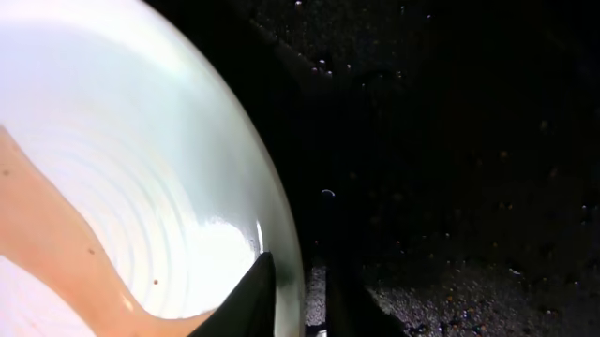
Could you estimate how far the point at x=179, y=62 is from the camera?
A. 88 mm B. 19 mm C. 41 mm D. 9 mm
A
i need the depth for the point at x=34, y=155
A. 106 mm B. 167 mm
A
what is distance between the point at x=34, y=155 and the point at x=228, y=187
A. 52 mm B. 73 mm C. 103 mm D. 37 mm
B
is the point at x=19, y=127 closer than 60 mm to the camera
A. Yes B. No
B
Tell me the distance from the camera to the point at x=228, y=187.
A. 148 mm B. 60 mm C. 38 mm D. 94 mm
D
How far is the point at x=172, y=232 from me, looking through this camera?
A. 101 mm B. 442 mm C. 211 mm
A
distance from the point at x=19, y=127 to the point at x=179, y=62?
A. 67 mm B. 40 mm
A
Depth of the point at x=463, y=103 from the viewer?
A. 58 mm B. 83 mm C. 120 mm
B
